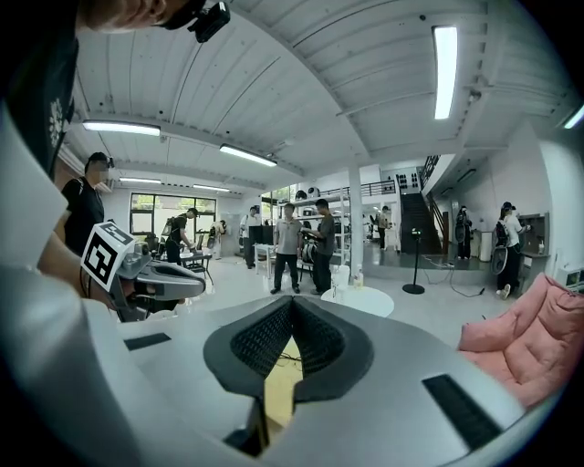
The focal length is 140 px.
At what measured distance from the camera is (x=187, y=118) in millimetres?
1517

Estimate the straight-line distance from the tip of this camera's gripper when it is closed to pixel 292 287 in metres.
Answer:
2.704

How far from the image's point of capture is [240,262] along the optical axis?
482.4 centimetres

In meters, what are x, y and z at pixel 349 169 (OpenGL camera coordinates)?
(1.370, 1.451, -3.052)

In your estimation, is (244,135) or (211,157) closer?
(244,135)

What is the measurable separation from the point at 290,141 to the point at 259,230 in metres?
2.162

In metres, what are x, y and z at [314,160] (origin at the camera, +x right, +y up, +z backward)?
(0.557, 1.791, -3.392)

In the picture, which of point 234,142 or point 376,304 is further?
point 234,142

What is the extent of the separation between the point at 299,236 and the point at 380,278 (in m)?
2.013

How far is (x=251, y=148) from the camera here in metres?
2.725

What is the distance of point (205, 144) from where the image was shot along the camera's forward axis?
2065mm

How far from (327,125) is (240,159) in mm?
2260

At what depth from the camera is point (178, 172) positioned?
320.2 centimetres

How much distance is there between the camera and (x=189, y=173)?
3.432 meters

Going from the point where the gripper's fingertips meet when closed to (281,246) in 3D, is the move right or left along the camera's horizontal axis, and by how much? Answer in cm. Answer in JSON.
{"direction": "left", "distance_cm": 19.1}

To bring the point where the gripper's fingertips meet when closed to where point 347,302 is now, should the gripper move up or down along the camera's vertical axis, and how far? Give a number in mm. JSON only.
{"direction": "down", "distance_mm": 435}

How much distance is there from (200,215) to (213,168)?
2.487 meters

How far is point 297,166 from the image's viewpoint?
12.327ft

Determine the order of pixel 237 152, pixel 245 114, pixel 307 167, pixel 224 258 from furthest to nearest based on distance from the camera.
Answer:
1. pixel 224 258
2. pixel 307 167
3. pixel 237 152
4. pixel 245 114

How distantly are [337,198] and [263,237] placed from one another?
78.22 inches

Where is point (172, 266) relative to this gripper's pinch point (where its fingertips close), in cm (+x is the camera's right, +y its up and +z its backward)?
(-21.4, -1.6, -9.4)

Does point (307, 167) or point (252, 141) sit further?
point (307, 167)

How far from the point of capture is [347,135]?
223.9 centimetres

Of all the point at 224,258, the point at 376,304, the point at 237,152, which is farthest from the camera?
the point at 224,258

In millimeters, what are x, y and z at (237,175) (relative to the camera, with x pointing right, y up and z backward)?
(-1851, 1798, -4282)

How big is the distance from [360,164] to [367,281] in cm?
262.6

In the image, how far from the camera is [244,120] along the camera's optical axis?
6.108ft
